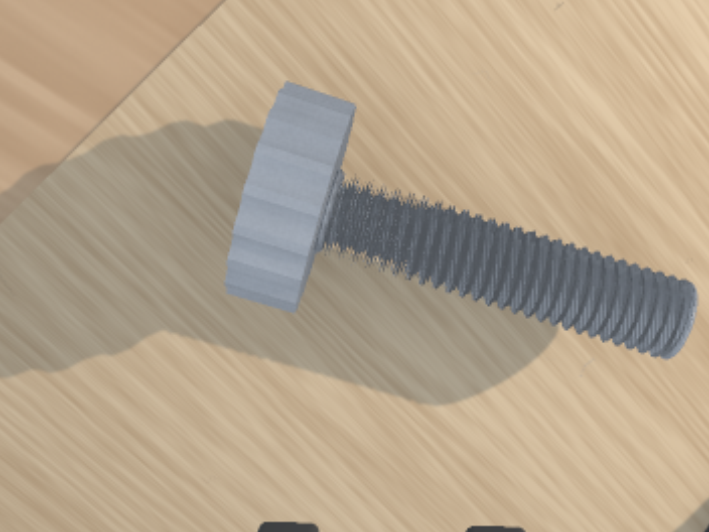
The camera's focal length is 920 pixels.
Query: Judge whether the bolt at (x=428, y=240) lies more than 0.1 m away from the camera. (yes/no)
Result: yes
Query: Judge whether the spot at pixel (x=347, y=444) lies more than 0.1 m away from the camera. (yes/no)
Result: yes
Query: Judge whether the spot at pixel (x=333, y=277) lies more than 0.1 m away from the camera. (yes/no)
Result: yes
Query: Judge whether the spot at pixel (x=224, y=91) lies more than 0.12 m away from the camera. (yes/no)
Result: yes
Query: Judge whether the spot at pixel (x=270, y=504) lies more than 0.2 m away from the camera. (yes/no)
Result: yes
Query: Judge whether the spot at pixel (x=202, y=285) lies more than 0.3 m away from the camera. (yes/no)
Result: no
